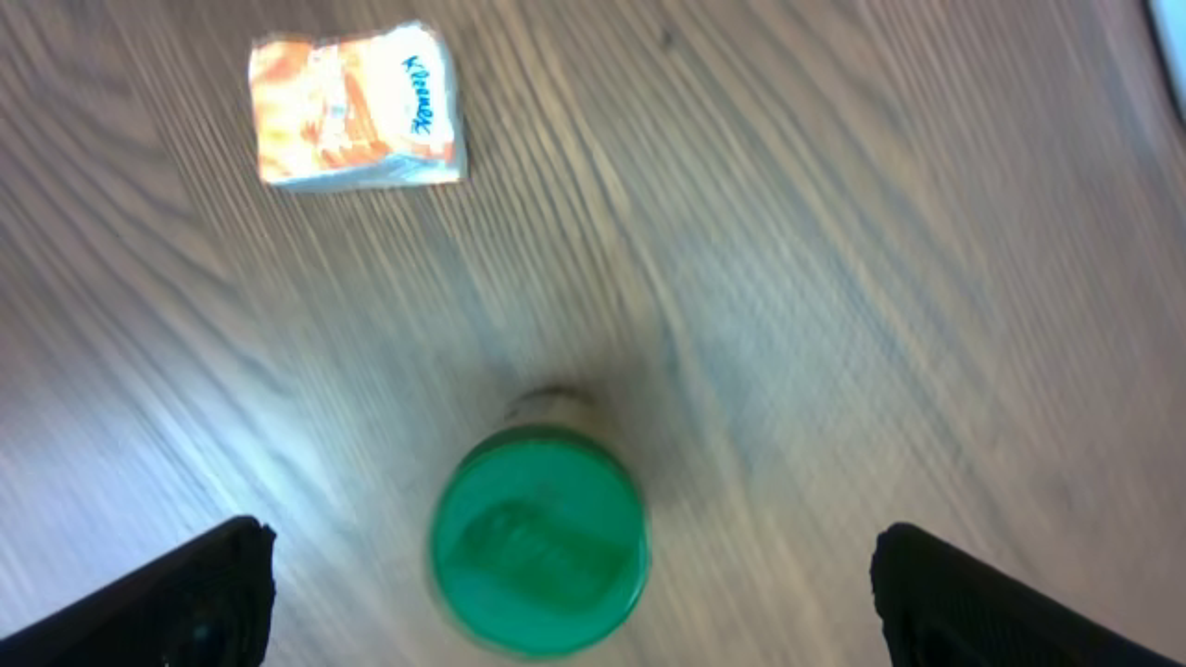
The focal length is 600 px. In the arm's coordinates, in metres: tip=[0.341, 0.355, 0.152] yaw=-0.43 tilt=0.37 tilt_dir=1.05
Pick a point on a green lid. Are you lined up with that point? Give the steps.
Green lid: at (538, 543)
Spot straight below the gripper: (578, 435)
Gap right in the picture ≈ -0.011 m
Gap up in the picture ≈ -0.031 m
Picture right, in the arm's axes = (cos(yaw), sin(yaw)) = (cos(-0.43), sin(-0.43)) = (0.909, -0.417)
Picture up, in the arm's axes = (-sin(yaw), cos(yaw)) = (0.417, 0.909)
Move = gap right * picture right + gap up * picture up = -0.011 * (0.909, -0.417) + (-0.031) * (0.417, 0.909) = (-0.023, -0.024) m
New position = tip + move = (0.341, 0.355) + (-0.023, -0.024) = (0.318, 0.331) m
Length of the move = sqrt((-0.023)^2 + (-0.024)^2) = 0.033 m
Lined up (within 0.02 m)? 0.033 >= 0.02, so no
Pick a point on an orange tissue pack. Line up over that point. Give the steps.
Orange tissue pack: at (356, 95)
Spot straight below the gripper: (578, 435)
Gap right in the picture ≈ -0.081 m
Gap up in the picture ≈ 0.111 m
Picture right, in the arm's axes = (cos(yaw), sin(yaw)) = (cos(-0.43), sin(-0.43)) = (0.909, -0.417)
Picture up, in the arm's axes = (-sin(yaw), cos(yaw)) = (0.417, 0.909)
Move = gap right * picture right + gap up * picture up = -0.081 * (0.909, -0.417) + 0.111 * (0.417, 0.909) = (-0.027, 0.135) m
New position = tip + move = (0.341, 0.355) + (-0.027, 0.135) = (0.314, 0.490) m
Length of the move = sqrt((-0.027)^2 + 0.135^2) = 0.138 m
Lined up to begin with (within 0.02 m)? 0.138 >= 0.02, so no
